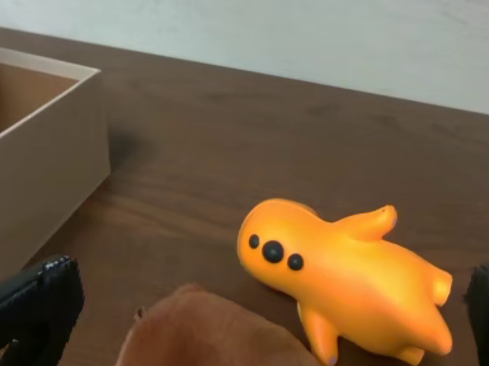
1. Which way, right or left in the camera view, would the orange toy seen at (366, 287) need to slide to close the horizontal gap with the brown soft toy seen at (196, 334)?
left
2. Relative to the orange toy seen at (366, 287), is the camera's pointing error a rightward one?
no
